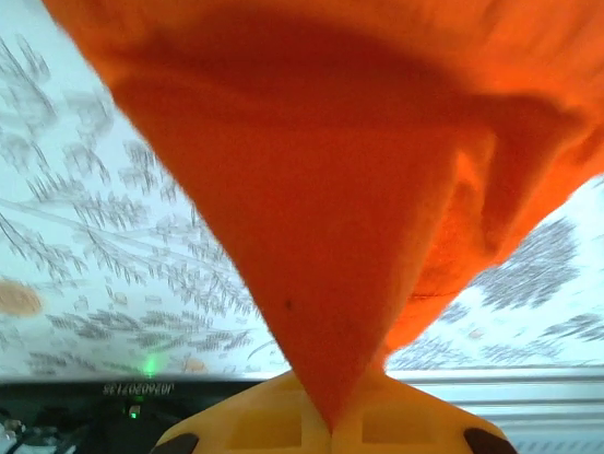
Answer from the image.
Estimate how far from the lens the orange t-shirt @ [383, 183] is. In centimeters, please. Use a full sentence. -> From the lens, the orange t-shirt @ [383, 183] is about 13.9 cm away.
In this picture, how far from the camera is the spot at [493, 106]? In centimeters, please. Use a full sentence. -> The estimated depth of the spot at [493, 106] from the camera is 14.8 cm.
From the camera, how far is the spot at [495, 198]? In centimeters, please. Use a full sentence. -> The image puts the spot at [495, 198] at a depth of 16.2 cm.
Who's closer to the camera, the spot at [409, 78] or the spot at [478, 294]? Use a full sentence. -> Between the spot at [478, 294] and the spot at [409, 78], the nearer to the camera turns out to be the spot at [409, 78].
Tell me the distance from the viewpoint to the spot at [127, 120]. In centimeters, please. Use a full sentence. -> In camera coordinates, the spot at [127, 120] has a depth of 16.1 cm.
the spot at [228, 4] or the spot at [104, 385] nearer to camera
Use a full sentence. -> Between the spot at [104, 385] and the spot at [228, 4], the nearer to the camera turns out to be the spot at [228, 4].
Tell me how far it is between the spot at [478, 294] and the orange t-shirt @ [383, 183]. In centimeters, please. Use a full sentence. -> The estimated distance from the orange t-shirt @ [383, 183] to the spot at [478, 294] is 11.5 cm.
